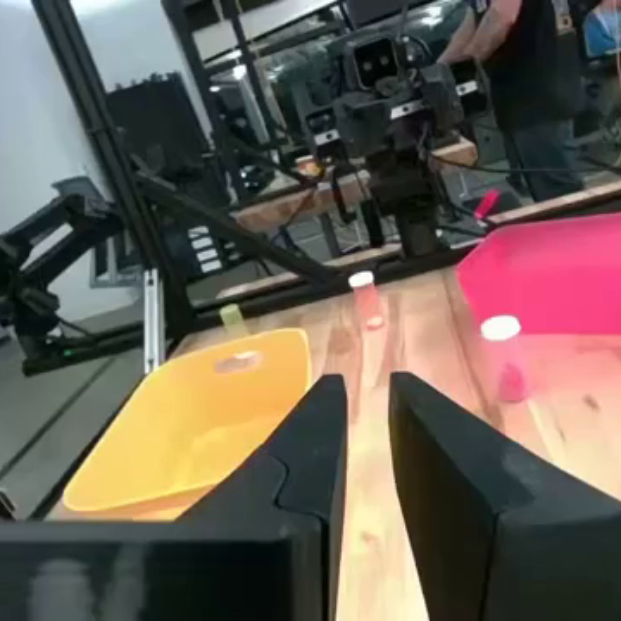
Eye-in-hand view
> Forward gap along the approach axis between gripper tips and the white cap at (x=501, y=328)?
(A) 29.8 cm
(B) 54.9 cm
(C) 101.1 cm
(A) 29.8 cm
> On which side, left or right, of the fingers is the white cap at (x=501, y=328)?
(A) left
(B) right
(B) right
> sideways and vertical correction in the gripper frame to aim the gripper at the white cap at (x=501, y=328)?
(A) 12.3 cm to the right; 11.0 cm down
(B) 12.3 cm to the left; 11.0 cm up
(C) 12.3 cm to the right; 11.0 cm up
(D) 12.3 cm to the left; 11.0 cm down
(A) 12.3 cm to the right; 11.0 cm down
